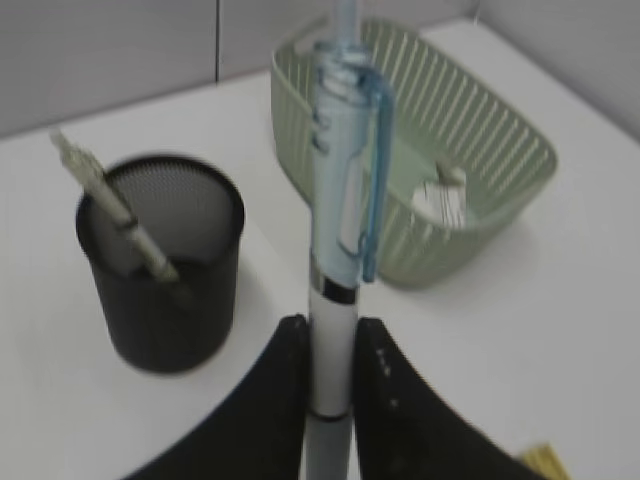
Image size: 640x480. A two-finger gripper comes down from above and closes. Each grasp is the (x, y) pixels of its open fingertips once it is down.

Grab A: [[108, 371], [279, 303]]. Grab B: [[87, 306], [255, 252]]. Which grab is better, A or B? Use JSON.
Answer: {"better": "B", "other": "misses"}

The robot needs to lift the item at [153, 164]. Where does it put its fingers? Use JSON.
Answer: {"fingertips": [[81, 277], [244, 240]]}

